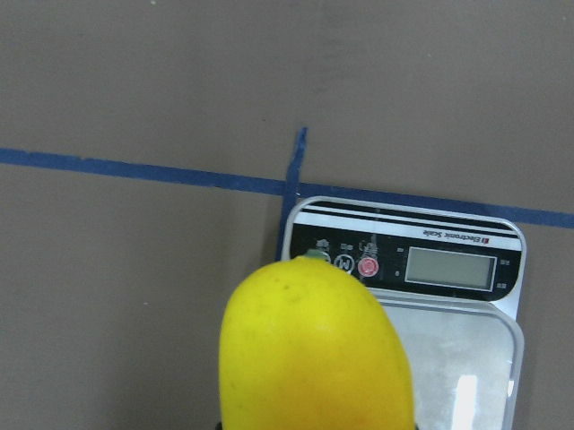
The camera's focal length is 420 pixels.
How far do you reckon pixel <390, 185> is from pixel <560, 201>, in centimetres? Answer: 11.5 cm
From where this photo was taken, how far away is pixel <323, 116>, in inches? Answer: 10.5 in
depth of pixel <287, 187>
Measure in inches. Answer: 10.6 in
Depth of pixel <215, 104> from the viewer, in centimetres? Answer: 26.4 cm
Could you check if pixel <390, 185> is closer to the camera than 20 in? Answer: Yes
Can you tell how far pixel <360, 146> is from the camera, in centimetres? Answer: 26.9 cm
